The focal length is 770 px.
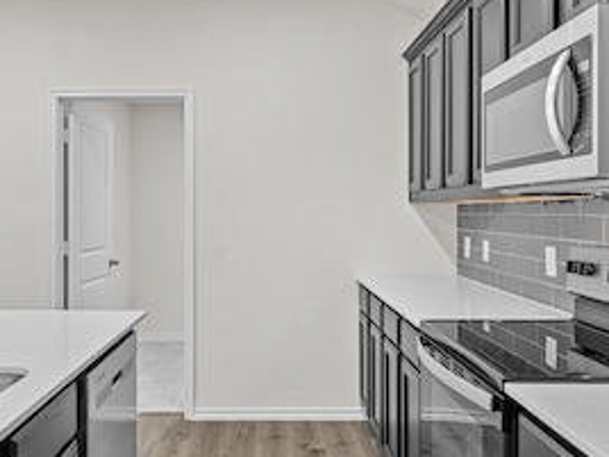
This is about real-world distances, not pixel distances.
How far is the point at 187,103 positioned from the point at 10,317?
7.13 ft

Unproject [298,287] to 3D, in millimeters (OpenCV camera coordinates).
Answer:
(-41, 353, 4660)

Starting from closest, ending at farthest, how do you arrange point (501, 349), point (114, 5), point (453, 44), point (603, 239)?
1. point (501, 349)
2. point (603, 239)
3. point (453, 44)
4. point (114, 5)

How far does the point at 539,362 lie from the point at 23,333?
154 cm

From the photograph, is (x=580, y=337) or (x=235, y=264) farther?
(x=235, y=264)

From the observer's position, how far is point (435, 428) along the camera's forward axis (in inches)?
97.0

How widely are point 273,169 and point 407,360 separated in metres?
1.93

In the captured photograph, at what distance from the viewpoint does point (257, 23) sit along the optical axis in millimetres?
4594

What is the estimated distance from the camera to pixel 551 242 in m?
3.06

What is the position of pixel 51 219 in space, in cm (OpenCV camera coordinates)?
(-155, -6, 460)

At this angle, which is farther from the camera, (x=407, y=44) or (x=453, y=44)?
(x=407, y=44)

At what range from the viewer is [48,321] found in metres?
2.63

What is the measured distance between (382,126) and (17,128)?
2.23 metres

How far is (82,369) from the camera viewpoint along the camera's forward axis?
80.6 inches

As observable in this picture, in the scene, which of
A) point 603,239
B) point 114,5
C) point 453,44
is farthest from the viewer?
point 114,5

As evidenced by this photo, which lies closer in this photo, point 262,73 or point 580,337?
point 580,337

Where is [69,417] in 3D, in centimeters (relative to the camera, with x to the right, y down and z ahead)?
(-60, 48, 196)

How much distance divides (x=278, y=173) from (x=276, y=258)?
510 millimetres

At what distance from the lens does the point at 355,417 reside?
4644mm

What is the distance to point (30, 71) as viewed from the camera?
4577mm

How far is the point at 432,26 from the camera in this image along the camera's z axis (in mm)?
3714

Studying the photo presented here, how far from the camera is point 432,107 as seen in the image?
3.79 m

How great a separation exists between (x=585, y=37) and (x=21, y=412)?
145 centimetres
